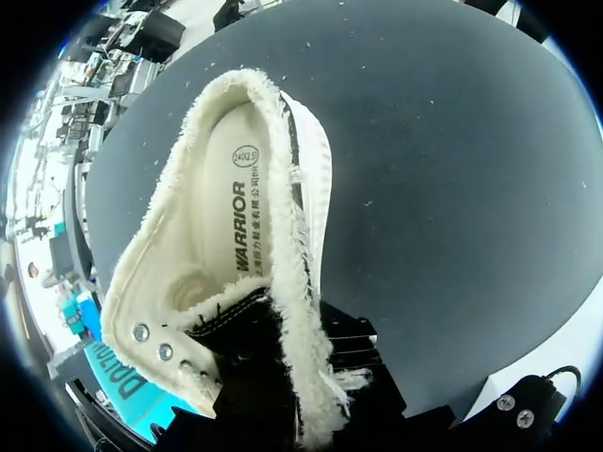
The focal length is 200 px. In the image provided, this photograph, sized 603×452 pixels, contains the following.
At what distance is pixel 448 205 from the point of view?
0.095 metres

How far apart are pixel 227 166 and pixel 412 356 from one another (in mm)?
186

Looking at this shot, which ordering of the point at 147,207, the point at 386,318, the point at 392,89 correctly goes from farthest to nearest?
1. the point at 147,207
2. the point at 386,318
3. the point at 392,89

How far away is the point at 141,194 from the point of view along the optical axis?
16.2 centimetres

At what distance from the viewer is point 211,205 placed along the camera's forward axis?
10.5 centimetres

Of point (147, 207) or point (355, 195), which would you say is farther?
point (147, 207)

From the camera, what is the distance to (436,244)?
0.332 feet

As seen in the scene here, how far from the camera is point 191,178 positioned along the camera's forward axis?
9.2 cm

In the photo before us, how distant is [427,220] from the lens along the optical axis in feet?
0.330

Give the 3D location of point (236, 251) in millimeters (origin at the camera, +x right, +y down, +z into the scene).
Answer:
(-41, 12, 111)

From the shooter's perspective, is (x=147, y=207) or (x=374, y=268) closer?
(x=374, y=268)

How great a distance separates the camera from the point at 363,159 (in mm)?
104

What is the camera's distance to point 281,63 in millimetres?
103

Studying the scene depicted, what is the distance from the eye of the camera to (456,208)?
0.094 metres

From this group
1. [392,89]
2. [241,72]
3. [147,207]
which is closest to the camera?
[241,72]

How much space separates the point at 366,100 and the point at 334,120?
0.077ft

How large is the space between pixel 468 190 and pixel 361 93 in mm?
88

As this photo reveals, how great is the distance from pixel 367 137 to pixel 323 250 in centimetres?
7.2

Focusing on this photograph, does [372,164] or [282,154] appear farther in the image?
[372,164]

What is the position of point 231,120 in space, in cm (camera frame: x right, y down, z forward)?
(-4.1, -6.1, 9.0)

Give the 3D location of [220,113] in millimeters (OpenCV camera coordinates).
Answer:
(-46, -62, 84)

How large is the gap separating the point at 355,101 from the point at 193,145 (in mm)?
95

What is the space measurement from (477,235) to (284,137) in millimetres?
124
